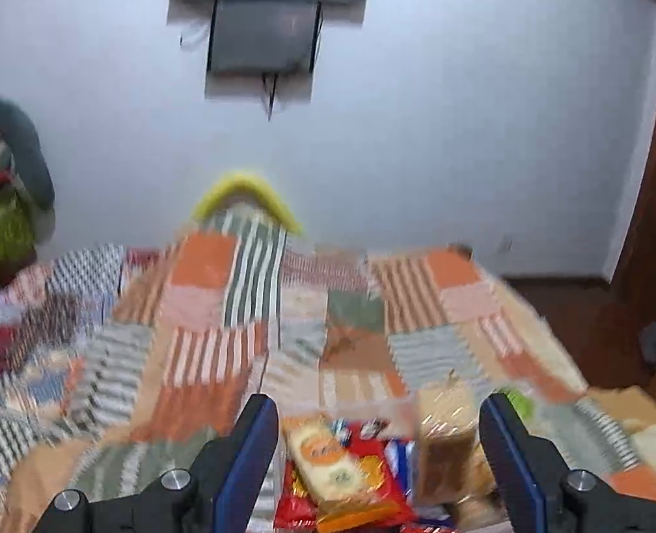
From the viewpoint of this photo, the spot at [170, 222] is 1.58 m away.
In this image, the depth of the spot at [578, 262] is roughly 2.03 m.
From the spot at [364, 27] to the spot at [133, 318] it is 1.34 m.
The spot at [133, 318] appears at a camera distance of 0.63 m.
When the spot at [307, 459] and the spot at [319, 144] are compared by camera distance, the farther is the spot at [319, 144].
